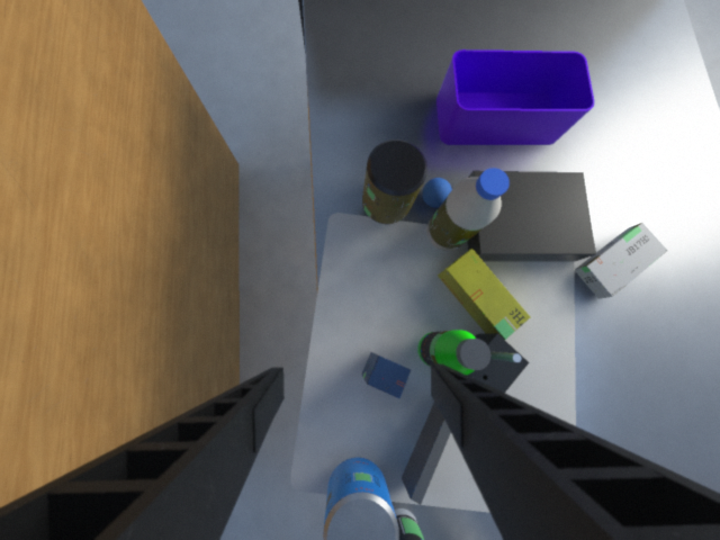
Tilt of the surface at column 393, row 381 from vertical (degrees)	90
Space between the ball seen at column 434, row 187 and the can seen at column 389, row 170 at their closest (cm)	1.4
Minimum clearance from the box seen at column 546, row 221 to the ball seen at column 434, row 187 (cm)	2.6
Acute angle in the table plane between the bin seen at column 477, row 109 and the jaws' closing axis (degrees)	1
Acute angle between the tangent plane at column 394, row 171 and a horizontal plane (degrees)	0
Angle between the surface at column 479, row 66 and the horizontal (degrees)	90
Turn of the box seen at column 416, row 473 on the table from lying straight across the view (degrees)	63
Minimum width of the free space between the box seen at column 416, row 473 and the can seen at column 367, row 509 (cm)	2.1
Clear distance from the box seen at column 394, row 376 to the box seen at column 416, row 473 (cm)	6.6
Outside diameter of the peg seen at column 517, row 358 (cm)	0.9
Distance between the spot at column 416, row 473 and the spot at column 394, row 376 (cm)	13.2
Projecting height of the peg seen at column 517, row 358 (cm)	5.7
